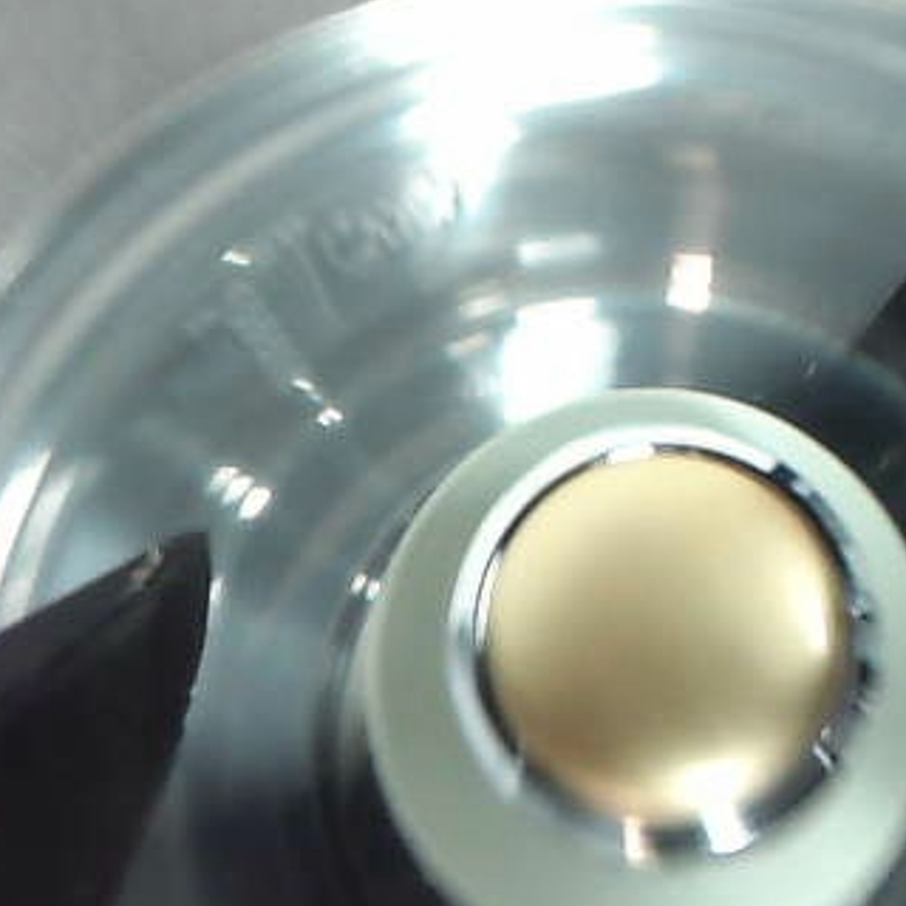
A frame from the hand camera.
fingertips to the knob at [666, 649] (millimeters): 10
